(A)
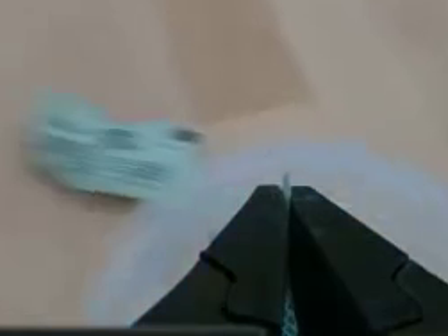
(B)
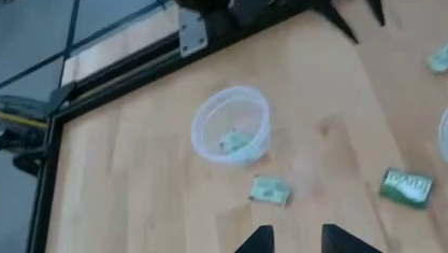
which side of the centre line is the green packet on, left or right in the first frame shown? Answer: Left
